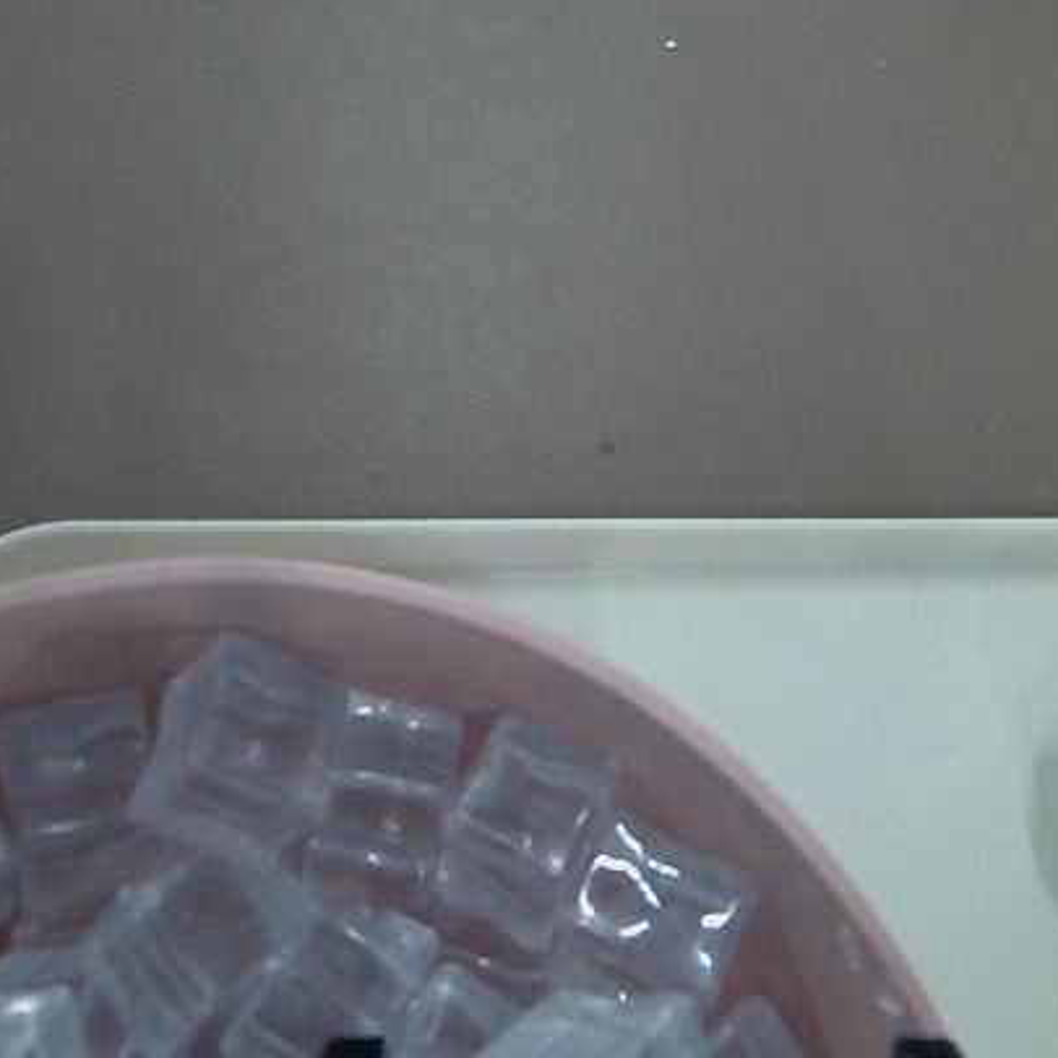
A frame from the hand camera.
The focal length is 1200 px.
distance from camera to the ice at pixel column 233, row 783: 17 centimeters
